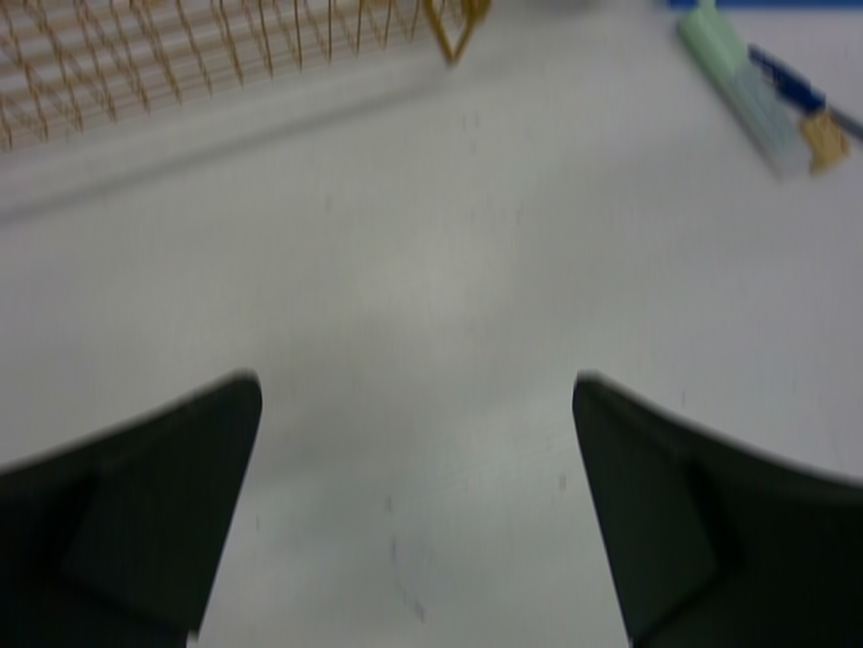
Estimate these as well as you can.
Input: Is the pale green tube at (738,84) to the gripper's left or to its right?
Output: right
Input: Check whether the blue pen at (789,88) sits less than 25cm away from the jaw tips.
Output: no
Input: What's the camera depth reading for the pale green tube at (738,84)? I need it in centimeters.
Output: 30.8cm
